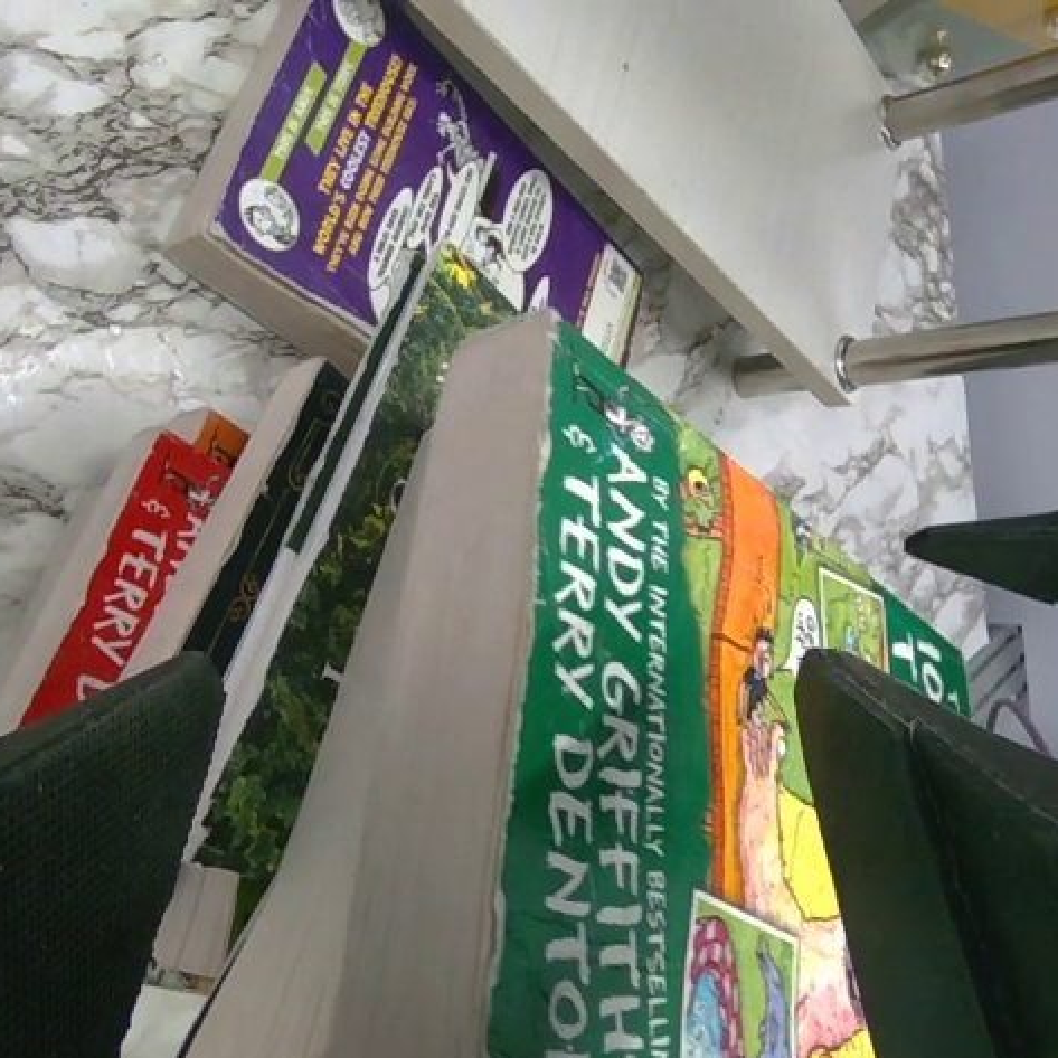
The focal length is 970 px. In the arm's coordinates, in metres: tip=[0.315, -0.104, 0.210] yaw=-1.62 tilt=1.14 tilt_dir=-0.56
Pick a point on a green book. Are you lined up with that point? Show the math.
Green book: pixel (560, 907)
Spot straight below the gripper: (504, 669)
Gap right in the picture ≈ -0.009 m, after correcting for the viewing angle (in raw pixels, the point is right of the landing spot)
Gap up in the picture ≈ -0.030 m
Picture right, in the arm's axes = (cos(yaw), sin(yaw)) = (cos(-1.62), sin(-1.62)) = (-0.049, -0.999)
Picture up, in the arm's axes = (-sin(yaw), cos(yaw)) = (0.999, -0.049)
Move = gap right × picture right + gap up × picture up = -0.009 × (-0.049, -0.999) + (-0.030) × (0.999, -0.049) = (-0.030, 0.010) m
Target = tip + move = (0.315, -0.104) + (-0.030, 0.010) = (0.285, -0.094) m
Distance to move = √((-0.030)² + 0.010²) = 0.032 m
Lined up (within 0.02 m)? 0.032 ≥ 0.02, so no
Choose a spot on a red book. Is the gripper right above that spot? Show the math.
Red book: pixel (184, 475)
Spot straight below the gripper: (504, 669)
Gap right in the picture ≈ 0.015 m, after correcting for the viewing angle (in raw pixels, the point is left of the landing spot)
Gap up in the picture ≈ 0.043 m
Picture right, in the arm's axes = (cos(yaw), sin(yaw)) = (cos(-1.62), sin(-1.62)) = (-0.049, -0.999)
Picture up, in the arm's axes = (-sin(yaw), cos(yaw)) = (0.999, -0.049)
Move = gap right × picture right + gap up × picture up = 0.015 × (-0.049, -0.999) + 0.043 × (0.999, -0.049) = (0.042, -0.017) m
Target = tip + move = (0.315, -0.104) + (0.042, -0.017) = (0.357, -0.121) m
Distance to move = √(0.042² + (-0.017)²) = 0.045 m
Lined up (within 0.02 m)? 0.045 ≥ 0.02, so no
